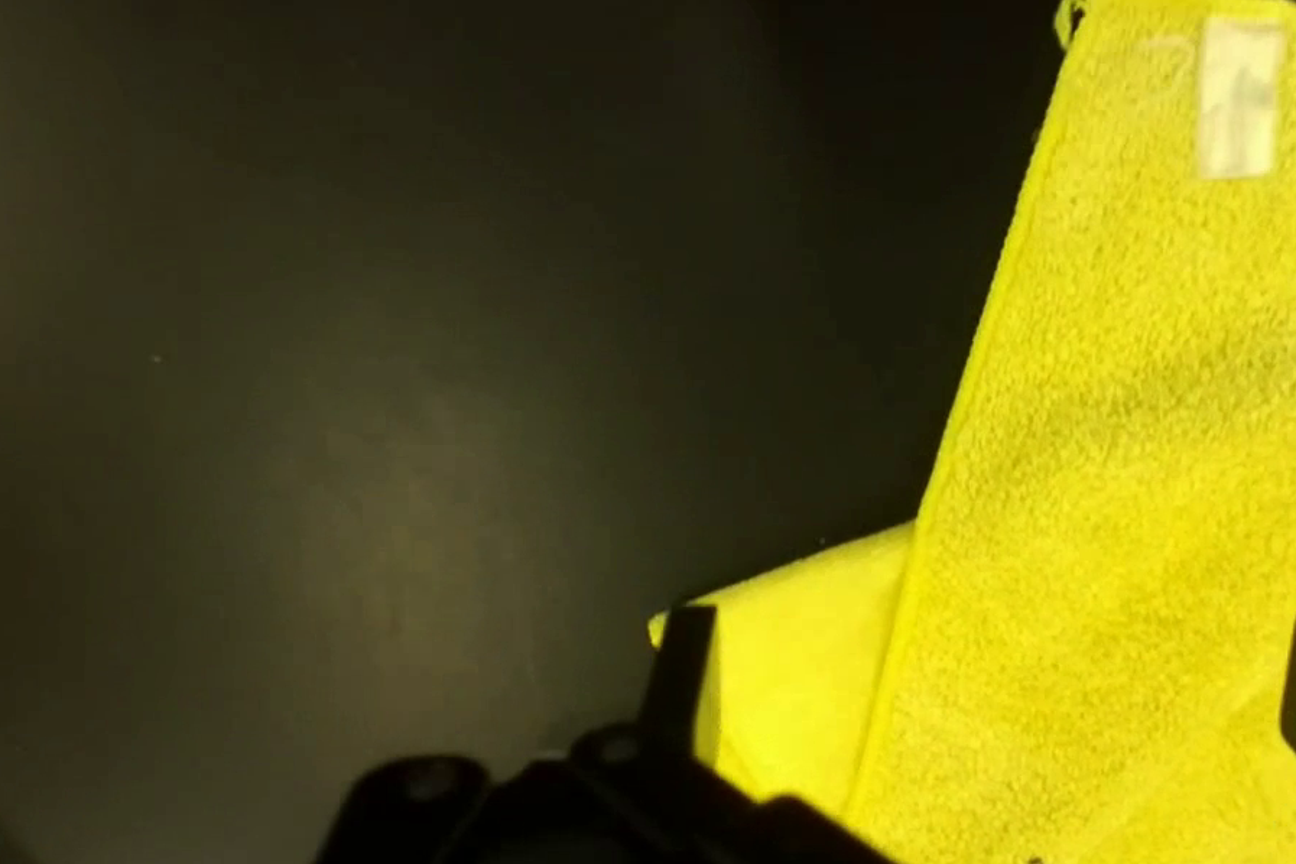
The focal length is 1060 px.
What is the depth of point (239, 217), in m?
0.335
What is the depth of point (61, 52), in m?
0.335
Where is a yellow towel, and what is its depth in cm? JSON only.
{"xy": [1293, 406], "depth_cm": 27.6}
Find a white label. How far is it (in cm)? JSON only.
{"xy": [1240, 100], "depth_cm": 26.9}
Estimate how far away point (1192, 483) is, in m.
0.284
